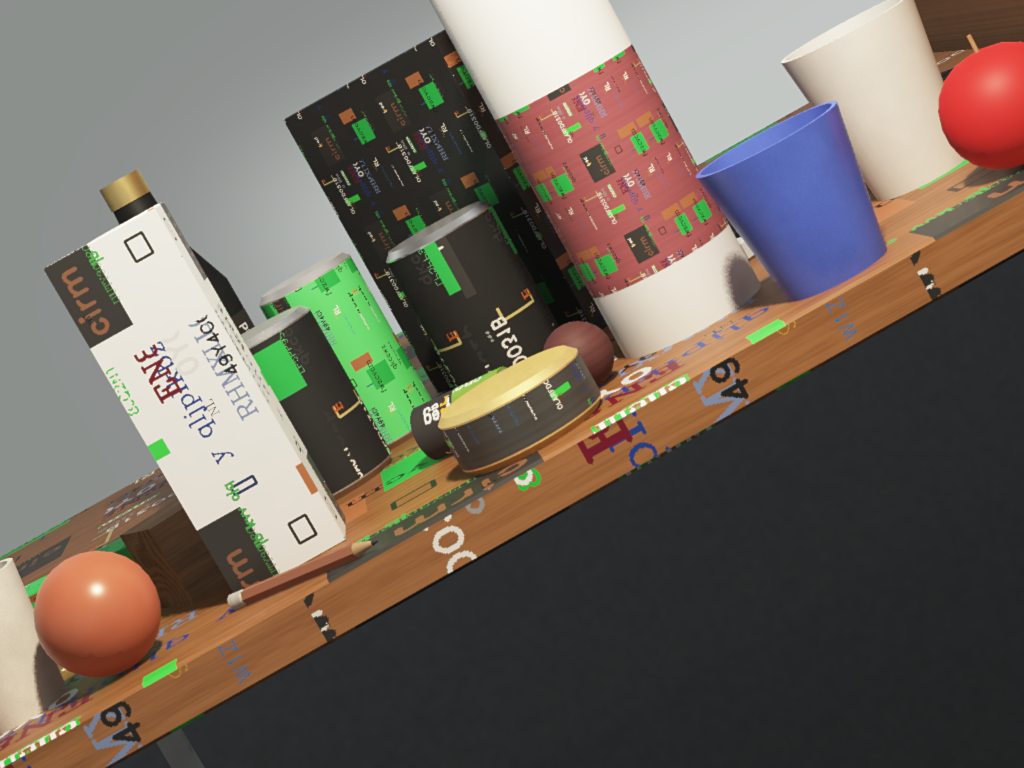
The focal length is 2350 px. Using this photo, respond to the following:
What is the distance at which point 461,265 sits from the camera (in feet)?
4.656

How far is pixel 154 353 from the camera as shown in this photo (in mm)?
1248

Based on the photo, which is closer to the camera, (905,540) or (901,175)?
(901,175)

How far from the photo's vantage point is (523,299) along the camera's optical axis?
143.5 centimetres

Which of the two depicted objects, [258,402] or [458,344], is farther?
[458,344]

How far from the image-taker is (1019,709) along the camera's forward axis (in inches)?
116.67

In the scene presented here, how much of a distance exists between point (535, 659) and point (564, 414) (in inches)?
124.95

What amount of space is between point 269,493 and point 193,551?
95 mm

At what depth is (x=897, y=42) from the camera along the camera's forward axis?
4.413ft

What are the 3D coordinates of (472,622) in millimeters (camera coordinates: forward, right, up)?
(4871, -82, -494)

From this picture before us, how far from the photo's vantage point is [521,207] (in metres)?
1.473

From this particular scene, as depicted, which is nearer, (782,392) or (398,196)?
(398,196)

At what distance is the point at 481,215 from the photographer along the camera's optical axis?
1429 mm

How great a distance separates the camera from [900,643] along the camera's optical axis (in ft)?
11.203

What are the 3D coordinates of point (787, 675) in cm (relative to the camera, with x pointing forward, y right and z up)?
(354.2, 41.5, -43.9)

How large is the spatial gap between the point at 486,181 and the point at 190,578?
0.327 meters

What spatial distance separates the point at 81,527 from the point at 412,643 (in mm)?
3050
